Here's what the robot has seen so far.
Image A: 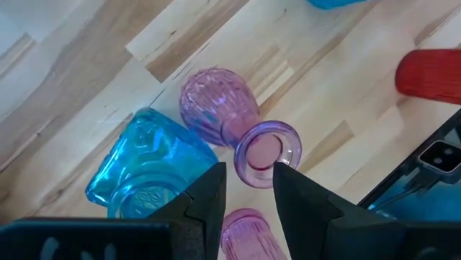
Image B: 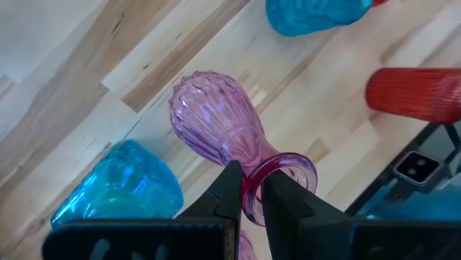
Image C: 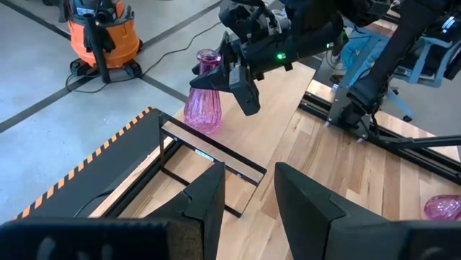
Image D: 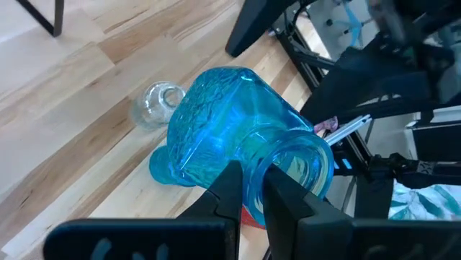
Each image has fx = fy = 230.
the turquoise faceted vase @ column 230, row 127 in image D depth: 11.5 centimetres
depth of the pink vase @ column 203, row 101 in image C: 39.5 centimetres
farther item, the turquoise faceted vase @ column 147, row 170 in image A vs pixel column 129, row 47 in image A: pixel column 129, row 47 in image A
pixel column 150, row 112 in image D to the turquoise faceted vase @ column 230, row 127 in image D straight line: 21.9 centimetres
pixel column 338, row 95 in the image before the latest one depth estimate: 79.0 centimetres
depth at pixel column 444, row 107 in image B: 23.1 centimetres
